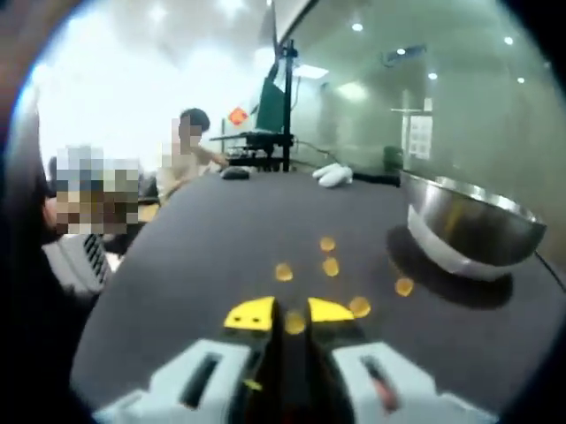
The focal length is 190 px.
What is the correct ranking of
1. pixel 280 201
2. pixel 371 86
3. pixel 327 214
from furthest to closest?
pixel 371 86 → pixel 280 201 → pixel 327 214

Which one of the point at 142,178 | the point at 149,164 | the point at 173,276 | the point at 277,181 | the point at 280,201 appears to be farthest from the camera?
the point at 149,164

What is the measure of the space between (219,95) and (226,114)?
15.54 inches

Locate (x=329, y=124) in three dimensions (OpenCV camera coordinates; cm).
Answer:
(23.0, -54.8, 101.4)

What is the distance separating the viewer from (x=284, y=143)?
0.88 metres

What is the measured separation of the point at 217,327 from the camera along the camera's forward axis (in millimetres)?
98

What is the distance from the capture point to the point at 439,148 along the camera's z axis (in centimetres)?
41.5

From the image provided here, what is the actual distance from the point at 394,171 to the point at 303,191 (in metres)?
0.43

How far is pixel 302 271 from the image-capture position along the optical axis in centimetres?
16.1

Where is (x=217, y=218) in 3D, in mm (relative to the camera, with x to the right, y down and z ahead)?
(-114, 6, 271)

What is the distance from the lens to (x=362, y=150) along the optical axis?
79.3cm

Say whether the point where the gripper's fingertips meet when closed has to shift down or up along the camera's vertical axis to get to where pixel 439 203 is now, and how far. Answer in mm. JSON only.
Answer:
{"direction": "up", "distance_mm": 64}

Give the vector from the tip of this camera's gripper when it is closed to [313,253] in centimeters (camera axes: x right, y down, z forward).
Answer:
(1.2, -1.5, 6.2)

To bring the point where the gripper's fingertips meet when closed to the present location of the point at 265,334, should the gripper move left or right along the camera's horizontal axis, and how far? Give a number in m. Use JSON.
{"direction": "left", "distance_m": 0.020}

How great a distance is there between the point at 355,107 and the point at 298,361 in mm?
967

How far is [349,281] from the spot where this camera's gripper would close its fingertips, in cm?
4.4

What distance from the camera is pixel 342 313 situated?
0.07 metres

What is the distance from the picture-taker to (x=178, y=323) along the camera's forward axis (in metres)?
0.09

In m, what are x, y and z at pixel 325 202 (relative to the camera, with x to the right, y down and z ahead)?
(0.069, -0.024, 0.365)

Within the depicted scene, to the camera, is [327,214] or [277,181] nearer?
[327,214]

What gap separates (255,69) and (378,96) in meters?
2.89

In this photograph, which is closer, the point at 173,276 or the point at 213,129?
the point at 173,276

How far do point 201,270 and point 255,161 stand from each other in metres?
1.71

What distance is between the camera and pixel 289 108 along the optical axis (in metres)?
0.81

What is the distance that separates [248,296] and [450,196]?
0.17 m

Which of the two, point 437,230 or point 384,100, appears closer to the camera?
point 437,230

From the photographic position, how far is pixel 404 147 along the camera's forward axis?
0.56 metres
